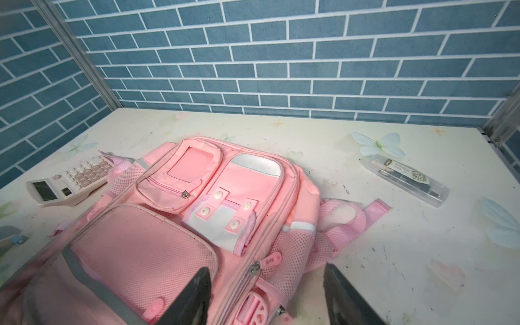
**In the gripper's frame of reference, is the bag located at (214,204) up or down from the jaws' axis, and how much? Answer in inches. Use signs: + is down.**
3.7

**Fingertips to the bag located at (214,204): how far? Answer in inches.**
8.6

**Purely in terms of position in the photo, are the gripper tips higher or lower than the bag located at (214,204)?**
lower

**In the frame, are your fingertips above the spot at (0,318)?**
yes

